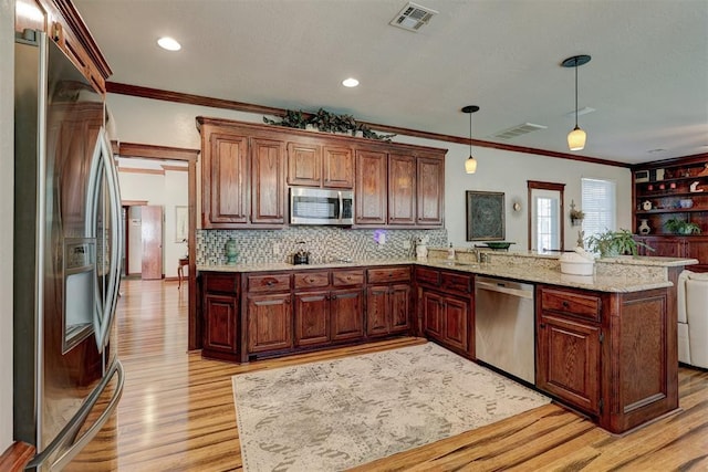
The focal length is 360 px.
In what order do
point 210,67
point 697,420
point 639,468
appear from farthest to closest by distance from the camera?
point 210,67, point 697,420, point 639,468

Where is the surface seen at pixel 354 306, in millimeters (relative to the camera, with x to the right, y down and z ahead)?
(6, 816, 4117)

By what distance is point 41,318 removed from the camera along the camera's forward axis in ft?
3.39

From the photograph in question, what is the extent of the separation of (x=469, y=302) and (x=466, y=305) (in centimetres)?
7

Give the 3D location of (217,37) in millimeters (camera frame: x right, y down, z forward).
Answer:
(-1081, -1575, 2824)

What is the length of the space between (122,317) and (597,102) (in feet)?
23.0

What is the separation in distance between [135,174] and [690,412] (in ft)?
36.5

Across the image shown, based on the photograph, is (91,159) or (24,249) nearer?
(24,249)

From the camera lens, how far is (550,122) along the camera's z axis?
4992 mm

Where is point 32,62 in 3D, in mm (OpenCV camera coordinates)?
(-916, -495, 1018)

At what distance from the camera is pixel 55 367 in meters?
1.11

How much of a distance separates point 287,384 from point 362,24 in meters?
2.95

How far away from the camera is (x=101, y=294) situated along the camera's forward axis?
1.41 metres

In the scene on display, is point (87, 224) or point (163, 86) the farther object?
point (163, 86)

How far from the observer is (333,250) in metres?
4.75

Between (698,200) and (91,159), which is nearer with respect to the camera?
(91,159)

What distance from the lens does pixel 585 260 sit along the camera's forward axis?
2.89 m

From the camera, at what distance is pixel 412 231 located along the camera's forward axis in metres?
5.34

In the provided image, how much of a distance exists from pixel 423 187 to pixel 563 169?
3793 mm

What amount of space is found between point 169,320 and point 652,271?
18.5 ft

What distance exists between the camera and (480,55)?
3.11 m

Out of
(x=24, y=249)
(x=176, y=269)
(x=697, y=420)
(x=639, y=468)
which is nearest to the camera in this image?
(x=24, y=249)

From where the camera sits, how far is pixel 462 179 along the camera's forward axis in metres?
5.87
